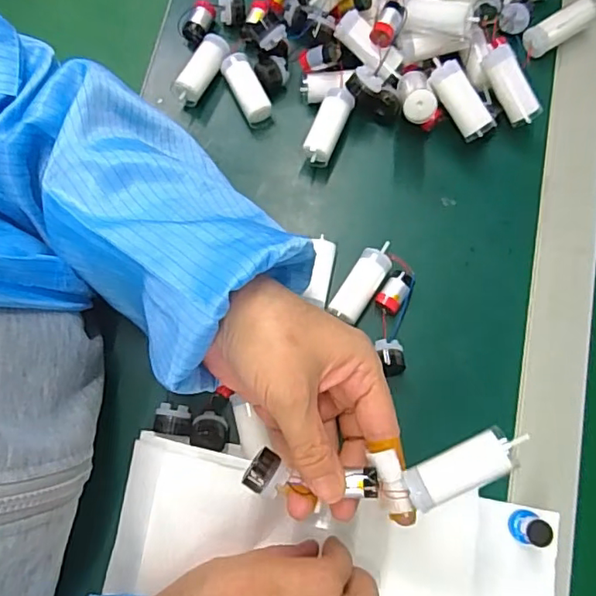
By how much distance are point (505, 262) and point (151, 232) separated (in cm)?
23.7

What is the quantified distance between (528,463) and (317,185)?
22.8 centimetres

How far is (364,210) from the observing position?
1.247ft

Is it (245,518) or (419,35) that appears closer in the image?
(245,518)

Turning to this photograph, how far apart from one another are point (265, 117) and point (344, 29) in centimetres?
7.8

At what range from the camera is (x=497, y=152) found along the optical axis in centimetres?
38.9

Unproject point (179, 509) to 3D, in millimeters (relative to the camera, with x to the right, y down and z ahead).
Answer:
(-68, 121, 313)

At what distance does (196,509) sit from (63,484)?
0.09m

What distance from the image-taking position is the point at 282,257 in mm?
260

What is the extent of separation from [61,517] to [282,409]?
114 millimetres

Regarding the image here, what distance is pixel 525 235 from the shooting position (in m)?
0.37

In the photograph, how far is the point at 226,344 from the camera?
0.27 metres

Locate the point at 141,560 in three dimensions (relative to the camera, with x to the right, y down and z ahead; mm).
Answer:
(-88, 147, 308)

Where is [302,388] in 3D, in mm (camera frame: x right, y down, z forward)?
(2, 42, 254)

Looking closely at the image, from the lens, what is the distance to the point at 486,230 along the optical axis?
0.37 m

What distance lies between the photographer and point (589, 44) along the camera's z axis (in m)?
0.41

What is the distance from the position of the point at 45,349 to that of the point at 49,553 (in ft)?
0.31

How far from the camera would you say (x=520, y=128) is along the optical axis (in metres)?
0.38

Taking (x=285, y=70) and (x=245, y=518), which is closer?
(x=245, y=518)

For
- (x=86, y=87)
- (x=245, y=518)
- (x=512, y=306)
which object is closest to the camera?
(x=86, y=87)

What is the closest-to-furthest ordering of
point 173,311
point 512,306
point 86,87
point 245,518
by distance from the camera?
point 173,311, point 86,87, point 245,518, point 512,306

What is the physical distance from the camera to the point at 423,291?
36.5 cm

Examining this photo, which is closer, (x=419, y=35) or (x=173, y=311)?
(x=173, y=311)
